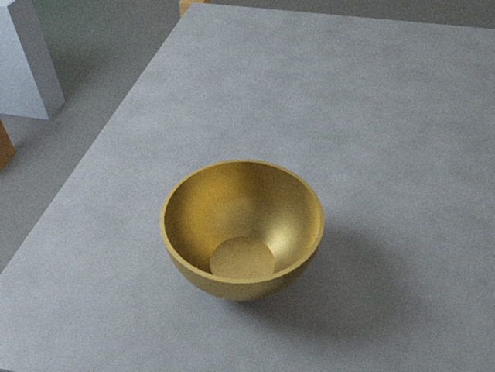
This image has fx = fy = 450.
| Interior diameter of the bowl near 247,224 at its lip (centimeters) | 16.2 |
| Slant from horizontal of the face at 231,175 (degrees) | 81 |
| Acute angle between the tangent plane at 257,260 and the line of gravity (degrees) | 90 |
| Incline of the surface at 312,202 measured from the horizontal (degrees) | 84 |
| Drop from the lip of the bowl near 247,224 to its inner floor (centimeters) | 8.6 |
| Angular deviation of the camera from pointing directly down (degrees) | 45 |
